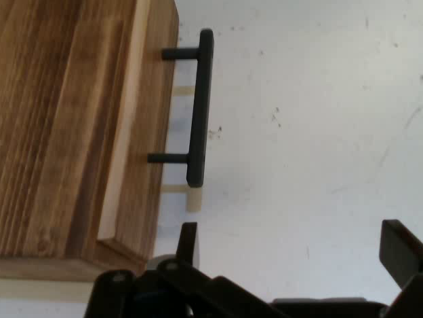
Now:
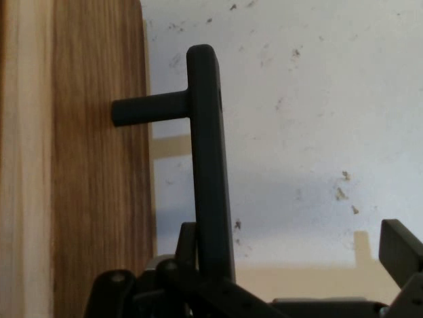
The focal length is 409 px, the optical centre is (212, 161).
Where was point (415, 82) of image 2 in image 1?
[320, 70]
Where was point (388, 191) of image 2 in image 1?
[298, 118]
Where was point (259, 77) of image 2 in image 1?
[241, 61]
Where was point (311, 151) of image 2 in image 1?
[263, 98]
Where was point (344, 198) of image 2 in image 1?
[276, 120]
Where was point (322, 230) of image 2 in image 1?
[262, 135]
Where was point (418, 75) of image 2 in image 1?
[322, 67]
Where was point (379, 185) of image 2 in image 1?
[295, 116]
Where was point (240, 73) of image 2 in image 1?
[232, 58]
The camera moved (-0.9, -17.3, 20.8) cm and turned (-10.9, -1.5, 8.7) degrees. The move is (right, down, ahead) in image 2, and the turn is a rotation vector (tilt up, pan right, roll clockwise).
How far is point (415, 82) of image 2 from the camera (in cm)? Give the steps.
Same point in image 1: (320, 70)
Lens distortion: small
With the camera's turn undone = (320, 70) rotated by (10.9, 1.5, -8.7) degrees = (317, -35)
Shift in y = -35 - 82 = -117 px
Pixels from centre = -35 - 161 = -196 px
Depth = (focal length * move down - pixels from centre * move ahead) / shift = (409 * (-17.3) - (-196) * 20.8) / (-117) = (-7075.7 - (-4076.8)) / (-117) = -2998.9 / (-117) = 25.6 cm
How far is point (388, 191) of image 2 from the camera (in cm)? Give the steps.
Same point in image 1: (298, 118)
Lens distortion: small
With the camera's turn undone = (298, 118) rotated by (10.9, 1.5, -8.7) degrees = (299, 22)
Shift in y = 22 - 191 = -169 px
Pixels from centre = 22 - 161 = -139 px
Depth = (focal length * move down - pixels from centre * move ahead) / shift = (409 * (-17.3) - (-139) * 20.8) / (-169) = (-7075.7 - (-2891.2)) / (-169) = -4184.5 / (-169) = 24.8 cm
